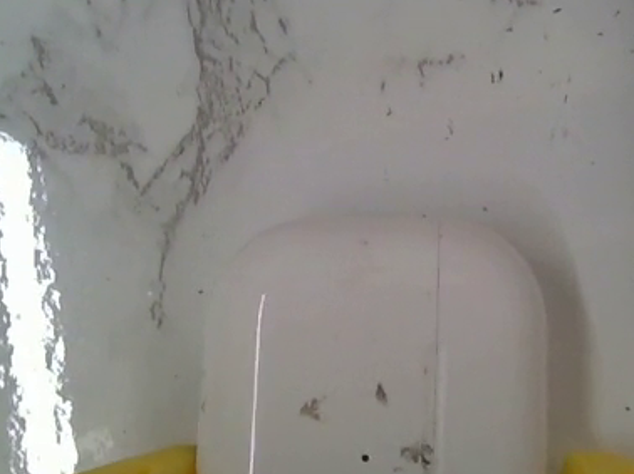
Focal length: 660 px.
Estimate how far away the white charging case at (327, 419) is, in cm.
8.6
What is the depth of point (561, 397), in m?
0.10
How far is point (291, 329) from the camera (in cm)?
8.2
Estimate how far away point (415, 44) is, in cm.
10.8
